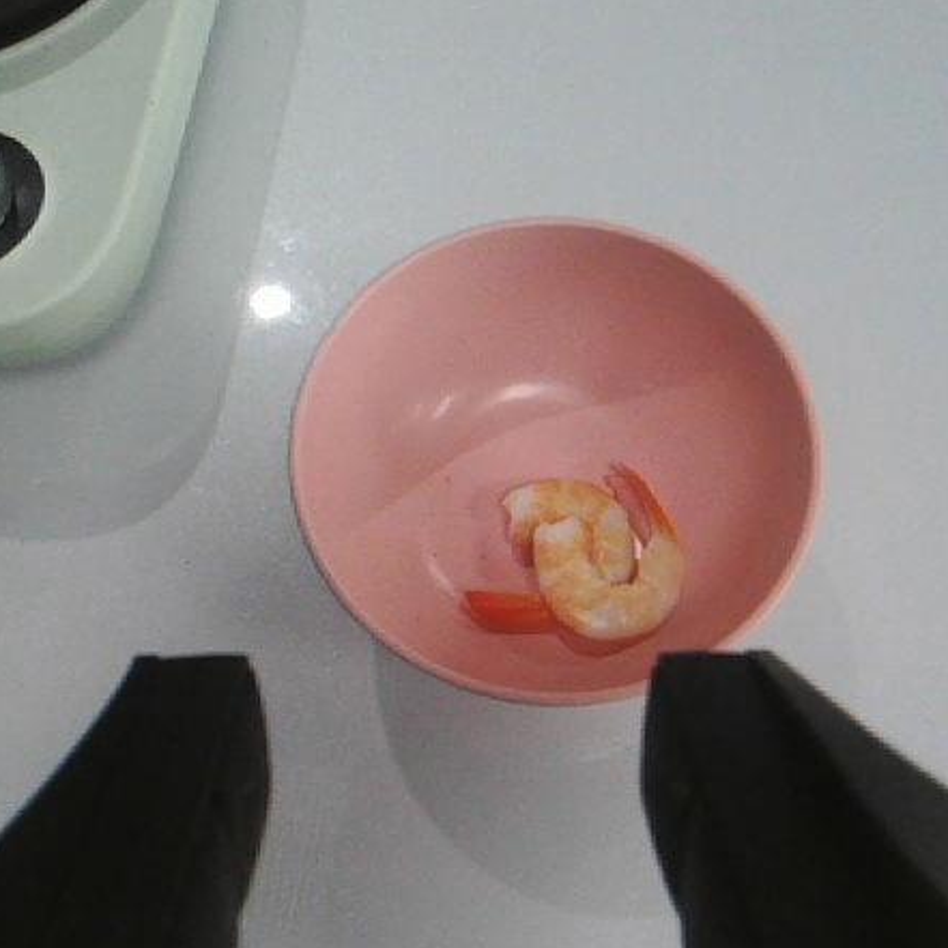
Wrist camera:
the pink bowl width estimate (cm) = 13.3
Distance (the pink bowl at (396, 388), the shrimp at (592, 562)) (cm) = 7.5
